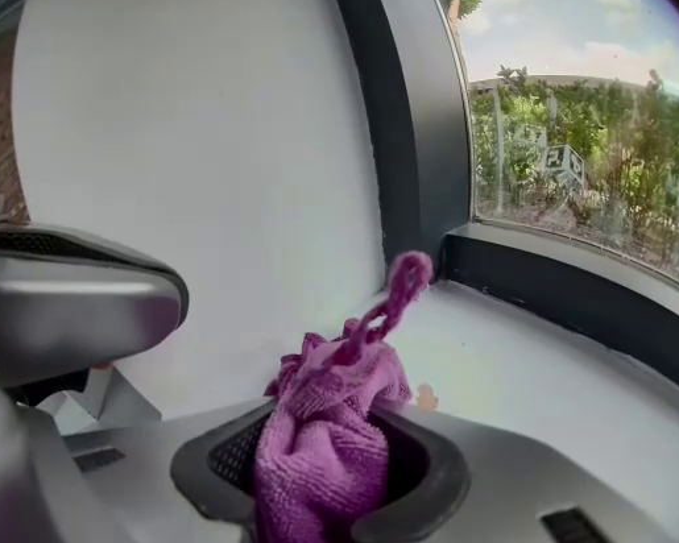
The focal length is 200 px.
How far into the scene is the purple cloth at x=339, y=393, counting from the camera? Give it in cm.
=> It's 6.9 cm away.
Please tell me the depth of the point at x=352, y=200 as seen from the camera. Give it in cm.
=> Somewhere near 16.8 cm.
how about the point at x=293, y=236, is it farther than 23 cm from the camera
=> Nope
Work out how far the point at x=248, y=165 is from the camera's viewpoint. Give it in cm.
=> Estimated at 11.4 cm.
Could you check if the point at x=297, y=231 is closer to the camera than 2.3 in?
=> Nope
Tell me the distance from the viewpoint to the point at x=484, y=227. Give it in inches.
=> Roughly 7.8 in.
